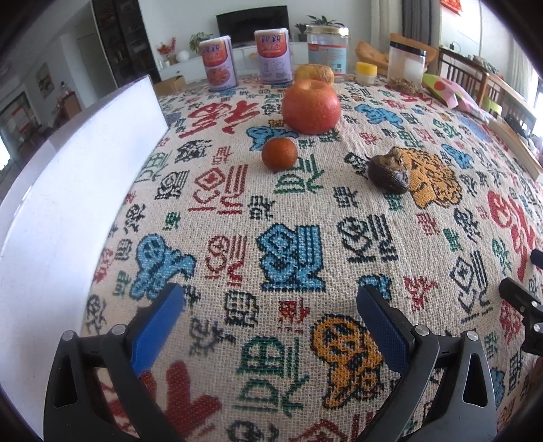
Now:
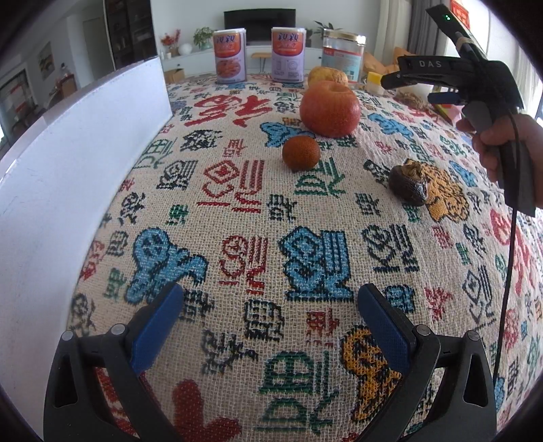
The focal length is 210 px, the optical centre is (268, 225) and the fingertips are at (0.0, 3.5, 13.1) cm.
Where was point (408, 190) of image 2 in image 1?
[385, 179]
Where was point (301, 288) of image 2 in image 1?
[275, 279]
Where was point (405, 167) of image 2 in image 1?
[384, 156]
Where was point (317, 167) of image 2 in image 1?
[297, 165]
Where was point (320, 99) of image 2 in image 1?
[297, 99]
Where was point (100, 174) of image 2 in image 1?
[104, 191]
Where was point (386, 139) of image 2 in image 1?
[371, 129]
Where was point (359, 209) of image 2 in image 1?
[336, 202]
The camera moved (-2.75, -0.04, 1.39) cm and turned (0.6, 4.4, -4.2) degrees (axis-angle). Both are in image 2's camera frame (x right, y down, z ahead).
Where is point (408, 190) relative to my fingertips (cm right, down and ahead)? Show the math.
Match in image 1: (385, 179)
Lens distortion: too large to triangulate
Depth by eye ≈ 14.2 cm
Right of the camera ≈ 11.4 cm
Down from the camera ≈ -2.8 cm
Offset = (right, down, depth) - fingertips = (11.4, -2.8, 14.2) - (0.0, 3.5, 13.1) = (11.4, -6.3, 1.1) cm
Between the fingers? no
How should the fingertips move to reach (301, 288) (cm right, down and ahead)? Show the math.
Match in image 1: (275, 279)
Lens distortion: small
Without the rotation = (275, 279) rotated by (-0.6, -4.4, 4.2) degrees = (255, 281)
Disparity in x = 255 - 301 = -46 px
Pixels from centre = 255 - 268 = -13 px
Depth = (focal length * move right - pixels from centre * move ahead) / disparity = (210 * (-2.75) - (-13) * 1.39) / (-46) = (-577.5 - (-18.07)) / (-46) = -559.43 / (-46) = 12.2 cm
Right of the camera ≈ 2.0 cm
Down from the camera ≈ 3.8 cm
Offset = (right, down, depth) - fingertips = (2.0, 3.8, 12.2) - (0.0, 3.5, 13.1) = (2.0, 0.3, -0.9) cm
Between the fingers? maybe
